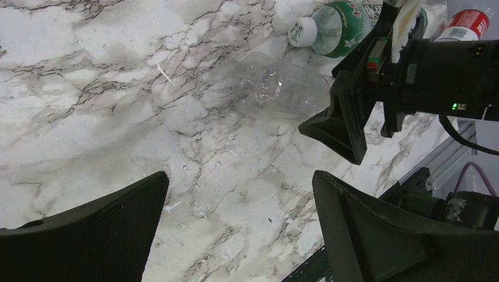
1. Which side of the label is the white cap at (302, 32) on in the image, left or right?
left
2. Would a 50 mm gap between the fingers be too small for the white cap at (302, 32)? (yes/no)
no
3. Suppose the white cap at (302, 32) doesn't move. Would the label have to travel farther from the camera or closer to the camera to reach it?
closer
